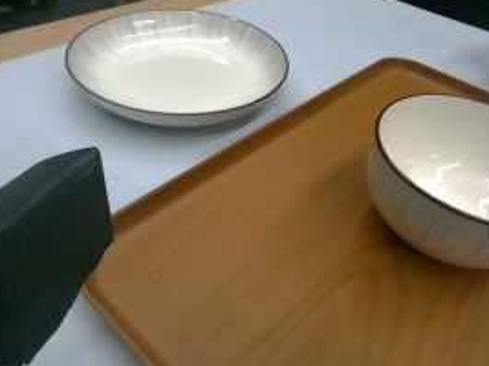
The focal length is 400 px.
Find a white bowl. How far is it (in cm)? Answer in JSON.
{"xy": [174, 66], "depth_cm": 36.8}
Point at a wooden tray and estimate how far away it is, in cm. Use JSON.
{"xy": [260, 286], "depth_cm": 21.4}
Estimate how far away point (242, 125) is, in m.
0.322
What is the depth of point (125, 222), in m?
0.228
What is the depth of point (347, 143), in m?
0.317
